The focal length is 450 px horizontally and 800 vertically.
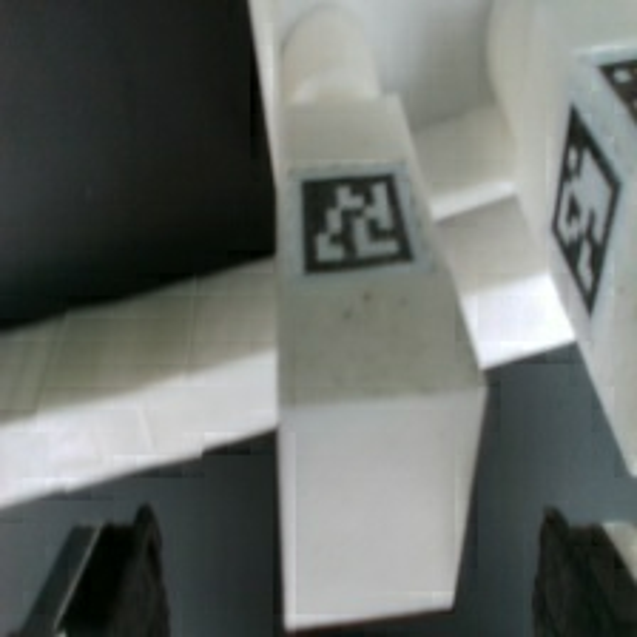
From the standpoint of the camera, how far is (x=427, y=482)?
0.238 ft

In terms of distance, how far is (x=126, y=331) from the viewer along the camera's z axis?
0.16 metres

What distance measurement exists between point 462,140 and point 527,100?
22mm

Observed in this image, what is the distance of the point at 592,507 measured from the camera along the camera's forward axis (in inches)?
9.51

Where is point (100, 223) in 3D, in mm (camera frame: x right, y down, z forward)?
(-78, -18, 158)

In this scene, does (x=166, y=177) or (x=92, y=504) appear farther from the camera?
(x=92, y=504)

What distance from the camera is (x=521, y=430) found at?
0.710 feet

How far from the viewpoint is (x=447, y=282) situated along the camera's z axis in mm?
78

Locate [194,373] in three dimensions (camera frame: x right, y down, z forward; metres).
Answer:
(-0.043, 0.011, 0.149)

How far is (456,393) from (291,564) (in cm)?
3.2

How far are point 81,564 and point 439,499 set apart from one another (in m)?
0.06

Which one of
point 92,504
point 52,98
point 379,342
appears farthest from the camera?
point 92,504

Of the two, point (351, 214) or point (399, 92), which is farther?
point (399, 92)

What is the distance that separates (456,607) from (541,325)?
0.15 meters

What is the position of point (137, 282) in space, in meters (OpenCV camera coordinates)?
(-0.069, -0.006, 0.168)

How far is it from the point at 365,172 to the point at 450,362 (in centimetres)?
3.7

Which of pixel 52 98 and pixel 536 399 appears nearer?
pixel 52 98

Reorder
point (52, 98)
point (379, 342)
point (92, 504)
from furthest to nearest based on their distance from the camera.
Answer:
point (92, 504) → point (52, 98) → point (379, 342)

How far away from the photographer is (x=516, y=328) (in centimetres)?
15.3

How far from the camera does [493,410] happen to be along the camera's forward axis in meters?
0.21

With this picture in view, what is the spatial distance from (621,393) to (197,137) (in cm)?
12.9

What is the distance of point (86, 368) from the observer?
6.14 inches

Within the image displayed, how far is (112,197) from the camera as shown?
6.12 inches
